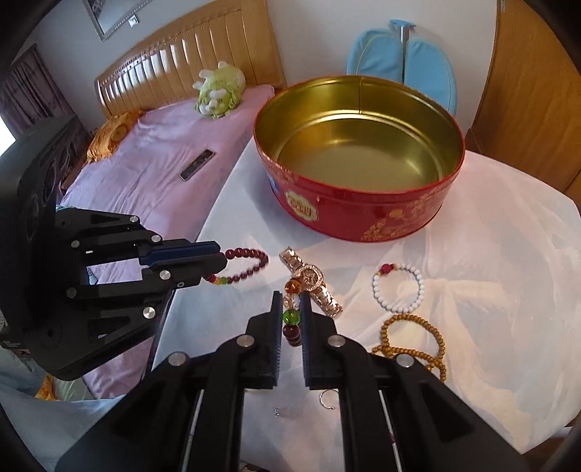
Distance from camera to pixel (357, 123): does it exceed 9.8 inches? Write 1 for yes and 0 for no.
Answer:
1
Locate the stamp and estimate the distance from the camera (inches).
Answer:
Can't see any stamp
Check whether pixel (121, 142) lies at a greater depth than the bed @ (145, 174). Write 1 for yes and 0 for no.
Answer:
1
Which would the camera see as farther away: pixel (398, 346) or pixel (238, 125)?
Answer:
pixel (238, 125)
